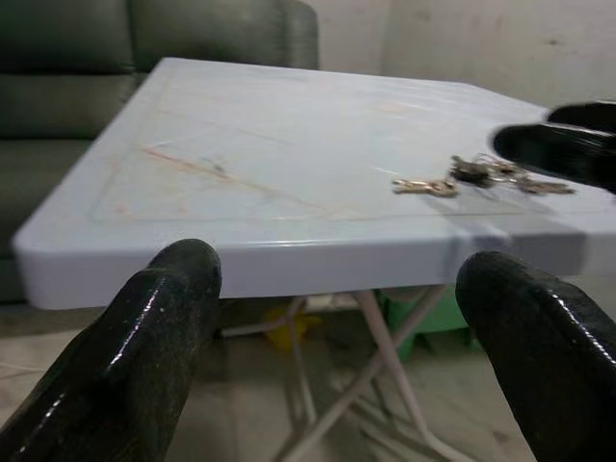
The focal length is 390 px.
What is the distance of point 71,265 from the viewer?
228 mm

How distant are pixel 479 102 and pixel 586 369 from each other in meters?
0.804

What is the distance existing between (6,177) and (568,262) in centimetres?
111.5

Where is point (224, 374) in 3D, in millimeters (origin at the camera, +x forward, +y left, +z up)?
(983, 221, -373)

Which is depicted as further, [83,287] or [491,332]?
[83,287]

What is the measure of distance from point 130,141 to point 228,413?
2.382ft

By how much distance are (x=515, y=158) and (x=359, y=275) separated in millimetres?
162

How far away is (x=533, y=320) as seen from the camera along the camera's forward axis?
0.072m

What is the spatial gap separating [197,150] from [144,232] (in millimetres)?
154

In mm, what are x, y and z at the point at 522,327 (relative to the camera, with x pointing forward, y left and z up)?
(76, -41, -20)

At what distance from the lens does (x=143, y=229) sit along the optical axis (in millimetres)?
250

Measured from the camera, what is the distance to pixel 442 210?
1.031 ft

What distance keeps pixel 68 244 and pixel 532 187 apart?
387mm

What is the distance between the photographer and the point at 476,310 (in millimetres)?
93

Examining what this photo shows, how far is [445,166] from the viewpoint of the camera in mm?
400

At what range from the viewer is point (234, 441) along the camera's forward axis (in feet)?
2.768

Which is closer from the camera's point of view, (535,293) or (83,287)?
(535,293)

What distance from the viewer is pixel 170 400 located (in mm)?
73

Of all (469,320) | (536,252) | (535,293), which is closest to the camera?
(535,293)

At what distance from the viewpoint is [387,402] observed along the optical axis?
95.4 centimetres

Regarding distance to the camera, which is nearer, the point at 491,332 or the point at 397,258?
the point at 491,332

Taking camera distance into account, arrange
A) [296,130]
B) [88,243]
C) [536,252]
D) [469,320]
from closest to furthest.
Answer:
1. [469,320]
2. [88,243]
3. [536,252]
4. [296,130]

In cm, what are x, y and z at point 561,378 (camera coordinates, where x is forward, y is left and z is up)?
(6.5, -4.2, -2.6)
